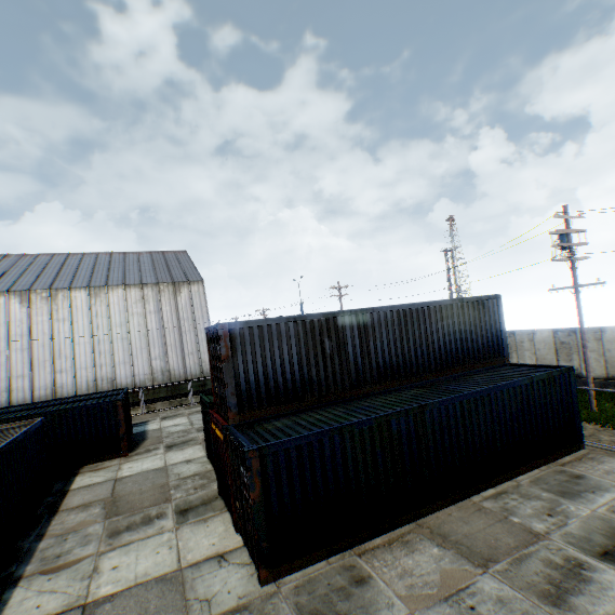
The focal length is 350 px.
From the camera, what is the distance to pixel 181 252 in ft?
146

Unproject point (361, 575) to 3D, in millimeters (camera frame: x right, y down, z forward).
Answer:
(1184, 5941, 7418)

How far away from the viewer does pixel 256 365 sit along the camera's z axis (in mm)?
10488

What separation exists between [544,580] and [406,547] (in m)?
2.72

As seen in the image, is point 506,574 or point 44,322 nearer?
point 506,574

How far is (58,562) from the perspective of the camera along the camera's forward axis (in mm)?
8950

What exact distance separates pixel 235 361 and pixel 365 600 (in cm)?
644

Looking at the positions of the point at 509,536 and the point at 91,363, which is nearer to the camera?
the point at 509,536

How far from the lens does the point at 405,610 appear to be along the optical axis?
21.1 ft

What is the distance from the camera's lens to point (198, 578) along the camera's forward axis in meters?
7.80

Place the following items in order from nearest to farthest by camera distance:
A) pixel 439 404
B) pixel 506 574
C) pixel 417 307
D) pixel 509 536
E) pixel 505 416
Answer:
pixel 506 574 → pixel 509 536 → pixel 439 404 → pixel 505 416 → pixel 417 307

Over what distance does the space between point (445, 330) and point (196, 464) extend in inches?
483

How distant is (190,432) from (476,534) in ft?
54.5

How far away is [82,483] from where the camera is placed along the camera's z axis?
14.3 m

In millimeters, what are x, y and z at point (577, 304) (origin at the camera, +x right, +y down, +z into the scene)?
(12556, -71, 16527)

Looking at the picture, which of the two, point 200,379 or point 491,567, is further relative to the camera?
point 200,379

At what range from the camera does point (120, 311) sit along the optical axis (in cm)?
3081

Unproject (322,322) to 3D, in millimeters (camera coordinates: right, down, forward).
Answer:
(489, 557, 11578)

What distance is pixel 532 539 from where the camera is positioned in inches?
317

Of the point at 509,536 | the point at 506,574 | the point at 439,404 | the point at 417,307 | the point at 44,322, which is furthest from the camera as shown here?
the point at 44,322

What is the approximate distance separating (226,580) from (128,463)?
11156 mm

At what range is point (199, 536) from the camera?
9.51 meters

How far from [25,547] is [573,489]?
16298mm
